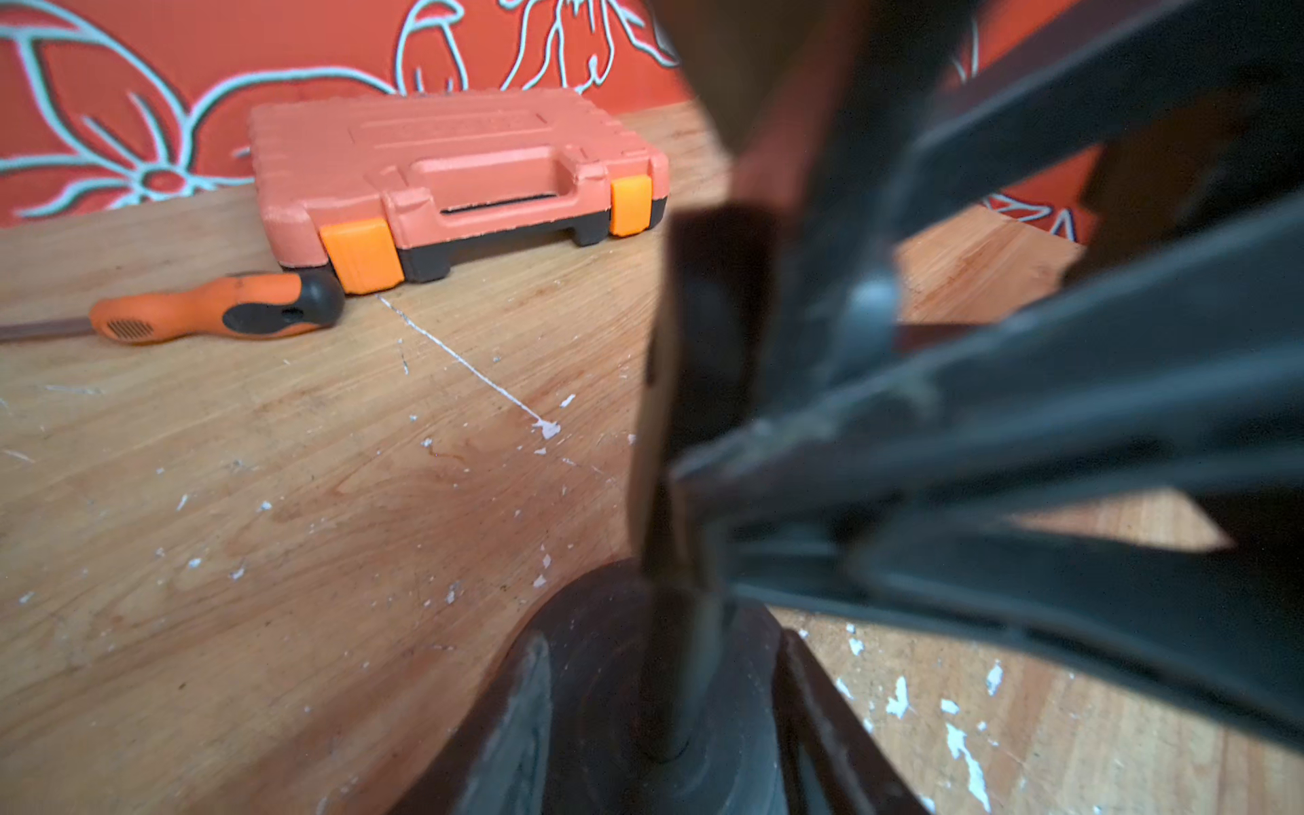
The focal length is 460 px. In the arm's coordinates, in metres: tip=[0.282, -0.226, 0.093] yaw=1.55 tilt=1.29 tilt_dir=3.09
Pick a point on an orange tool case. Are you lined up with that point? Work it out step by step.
Orange tool case: pixel (391, 179)
Where the gripper would land if lowered straight down: (645, 725)
Gap right in the picture ≈ -0.164 m
Gap up in the picture ≈ 0.258 m
Picture right, in the arm's axes = (cos(yaw), sin(yaw)) = (cos(1.55), sin(1.55)) = (0.021, 1.000)
Picture up, in the arm's axes = (-sin(yaw), cos(yaw)) = (-1.000, 0.021)
Move = gap right * picture right + gap up * picture up = -0.164 * (0.021, 1.000) + 0.258 * (-1.000, 0.021) = (-0.261, -0.159) m
Target = tip + move = (0.282, -0.226) + (-0.261, -0.159) = (0.021, -0.385) m
Distance to move = sqrt((-0.261)^2 + (-0.159)^2) = 0.306 m
Lined up (within 0.02 m)? 0.306 >= 0.02, so no
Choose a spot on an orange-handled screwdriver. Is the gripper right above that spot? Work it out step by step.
Orange-handled screwdriver: pixel (255, 307)
Where the gripper would land if lowered straight down: (645, 725)
Gap right in the picture ≈ -0.209 m
Gap up in the picture ≈ 0.171 m
Picture right, in the arm's axes = (cos(yaw), sin(yaw)) = (cos(1.55), sin(1.55)) = (0.021, 1.000)
Picture up, in the arm's axes = (-sin(yaw), cos(yaw)) = (-1.000, 0.021)
Move = gap right * picture right + gap up * picture up = -0.209 * (0.021, 1.000) + 0.171 * (-1.000, 0.021) = (-0.175, -0.205) m
Target = tip + move = (0.282, -0.226) + (-0.175, -0.205) = (0.107, -0.431) m
Distance to move = sqrt((-0.175)^2 + (-0.205)^2) = 0.270 m
Lined up (within 0.02 m)? 0.270 >= 0.02, so no
